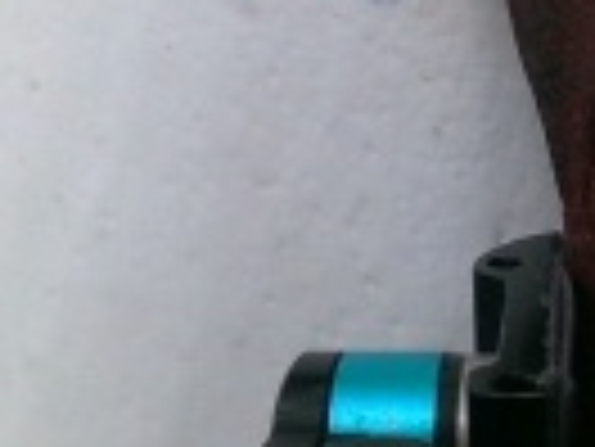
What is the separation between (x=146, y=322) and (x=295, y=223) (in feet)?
0.077

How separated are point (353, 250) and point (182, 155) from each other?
0.026 metres

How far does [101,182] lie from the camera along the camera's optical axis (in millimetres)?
138

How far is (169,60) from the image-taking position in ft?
0.445

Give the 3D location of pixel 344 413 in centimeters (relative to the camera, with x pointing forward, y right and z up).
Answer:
(8.1, 0.4, -1.6)

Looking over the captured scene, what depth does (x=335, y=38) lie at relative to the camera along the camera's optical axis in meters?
0.128

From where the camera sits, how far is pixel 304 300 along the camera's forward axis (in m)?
0.127

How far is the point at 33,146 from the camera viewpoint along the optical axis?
0.464 feet

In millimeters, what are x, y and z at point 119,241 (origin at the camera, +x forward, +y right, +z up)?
(137, -22, -3)

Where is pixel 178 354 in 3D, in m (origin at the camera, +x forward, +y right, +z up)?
(0.133, -0.014, -0.017)

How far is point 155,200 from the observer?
13.5cm

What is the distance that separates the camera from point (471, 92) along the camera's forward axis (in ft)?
0.399

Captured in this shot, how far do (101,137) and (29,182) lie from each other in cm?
1.2

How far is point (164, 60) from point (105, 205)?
20 mm

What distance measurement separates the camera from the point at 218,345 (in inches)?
5.16

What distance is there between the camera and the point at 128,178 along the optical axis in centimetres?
13.7
